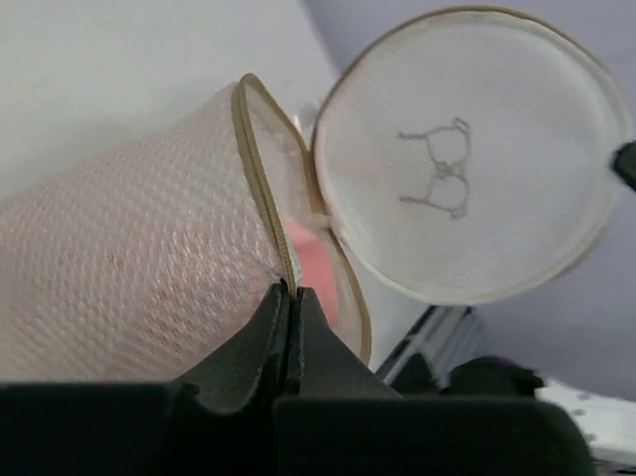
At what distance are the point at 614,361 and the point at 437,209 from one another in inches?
21.92

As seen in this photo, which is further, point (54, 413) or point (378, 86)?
point (378, 86)

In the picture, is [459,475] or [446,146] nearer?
[459,475]

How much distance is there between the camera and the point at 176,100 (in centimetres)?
45.3

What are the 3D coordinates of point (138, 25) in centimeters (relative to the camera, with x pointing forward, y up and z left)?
(44.8, 19.2, 16.2)

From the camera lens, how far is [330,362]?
88 mm

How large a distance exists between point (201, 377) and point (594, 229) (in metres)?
0.23

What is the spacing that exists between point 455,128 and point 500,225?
2.23 inches

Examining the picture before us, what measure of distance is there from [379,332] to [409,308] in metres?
0.08

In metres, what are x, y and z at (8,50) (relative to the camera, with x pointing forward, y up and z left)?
(0.348, 0.132, 0.218)

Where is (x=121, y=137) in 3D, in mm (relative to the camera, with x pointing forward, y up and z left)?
(396, 79, 156)

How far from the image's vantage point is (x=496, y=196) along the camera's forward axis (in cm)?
26.6

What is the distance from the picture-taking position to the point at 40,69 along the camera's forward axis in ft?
1.19

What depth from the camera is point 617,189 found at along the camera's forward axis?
24.1cm

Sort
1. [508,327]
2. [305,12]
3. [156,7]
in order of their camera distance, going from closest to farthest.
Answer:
[156,7] < [305,12] < [508,327]

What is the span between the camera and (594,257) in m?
0.65

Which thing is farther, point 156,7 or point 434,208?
point 156,7

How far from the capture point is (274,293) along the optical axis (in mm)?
134

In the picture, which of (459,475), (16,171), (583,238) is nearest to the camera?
(459,475)

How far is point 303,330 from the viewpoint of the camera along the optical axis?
0.10 metres

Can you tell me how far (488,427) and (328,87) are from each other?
66.5cm

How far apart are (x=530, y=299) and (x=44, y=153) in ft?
2.06

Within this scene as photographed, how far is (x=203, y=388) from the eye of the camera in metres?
0.07
